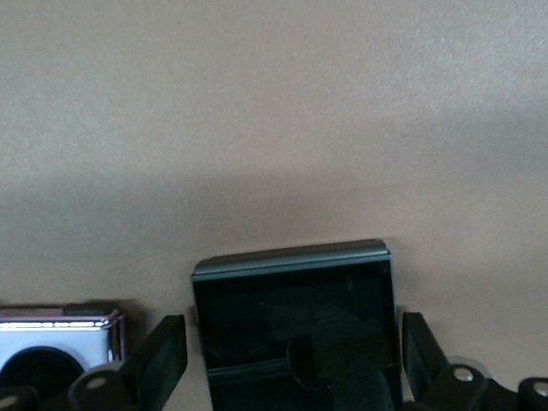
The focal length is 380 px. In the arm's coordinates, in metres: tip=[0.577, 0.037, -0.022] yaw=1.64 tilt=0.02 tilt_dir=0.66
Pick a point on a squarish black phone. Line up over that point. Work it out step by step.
Squarish black phone: at (293, 317)
Where the gripper would land: (295, 322)
Error right in the picture ~ 0.001 m
Error up in the picture ~ 0.015 m
Picture right, in the arm's axes = (cos(yaw), sin(yaw)) = (cos(1.64), sin(1.64)) = (-0.069, 0.998)
Picture up, in the arm's axes = (-sin(yaw), cos(yaw)) = (-0.998, -0.069)
Move = error right * picture right + error up * picture up = 0.001 * (-0.069, 0.998) + 0.015 * (-0.998, -0.069) = (-0.015, 0.000) m
Goal = tip + move = (0.577, 0.037) + (-0.015, 0.000) = (0.562, 0.037) m
Length of the move = sqrt((-0.015)**2 + 0.000**2) = 0.015 m
Lined up already (within 0.02 m)? 0.015 < 0.02, so yes
